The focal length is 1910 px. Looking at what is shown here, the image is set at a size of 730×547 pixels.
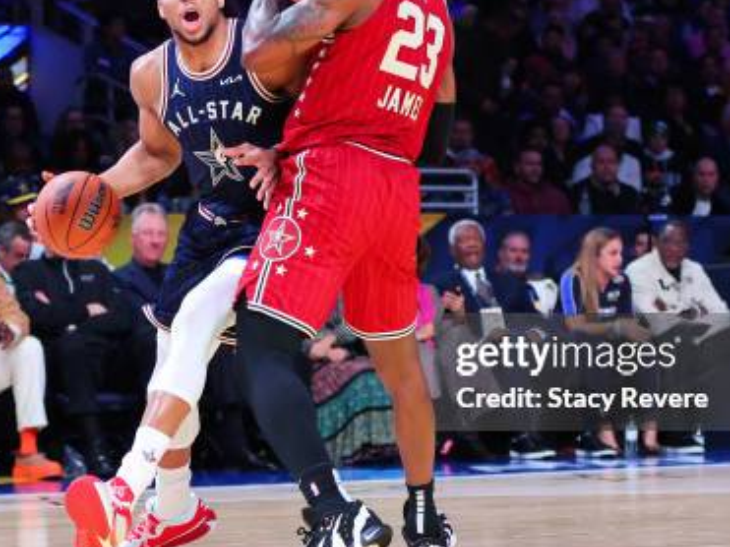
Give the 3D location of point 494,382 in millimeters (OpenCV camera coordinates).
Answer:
(729, 613, 10742)

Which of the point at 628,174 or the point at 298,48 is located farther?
the point at 628,174

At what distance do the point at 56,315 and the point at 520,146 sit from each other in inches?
198

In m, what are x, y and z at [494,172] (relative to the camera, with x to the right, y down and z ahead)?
(0.91, -0.71, 13.32)

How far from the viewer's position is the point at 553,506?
7.81 m

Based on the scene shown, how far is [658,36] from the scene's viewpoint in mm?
16882

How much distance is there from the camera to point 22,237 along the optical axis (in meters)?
10.5

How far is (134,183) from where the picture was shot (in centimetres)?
605

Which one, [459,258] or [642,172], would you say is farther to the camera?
[642,172]

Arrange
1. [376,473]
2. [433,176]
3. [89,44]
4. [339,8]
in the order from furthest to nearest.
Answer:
[89,44], [433,176], [376,473], [339,8]

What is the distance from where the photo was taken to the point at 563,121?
563 inches

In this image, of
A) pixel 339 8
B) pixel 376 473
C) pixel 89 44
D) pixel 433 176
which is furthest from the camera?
pixel 89 44

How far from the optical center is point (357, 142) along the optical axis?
5280 mm

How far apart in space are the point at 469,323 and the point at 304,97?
545cm

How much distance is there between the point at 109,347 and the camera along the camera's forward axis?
10.3 metres

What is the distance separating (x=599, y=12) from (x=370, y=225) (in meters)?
12.1

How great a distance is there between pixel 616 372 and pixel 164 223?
271 cm

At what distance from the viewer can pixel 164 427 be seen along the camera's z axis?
18.0 feet

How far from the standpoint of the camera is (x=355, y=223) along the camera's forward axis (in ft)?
17.1

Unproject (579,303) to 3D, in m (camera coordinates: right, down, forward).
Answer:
(1.23, 0.17, 10.94)

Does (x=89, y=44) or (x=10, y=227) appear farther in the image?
(x=89, y=44)

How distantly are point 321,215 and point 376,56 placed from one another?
482 millimetres

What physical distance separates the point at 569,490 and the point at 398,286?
332 cm
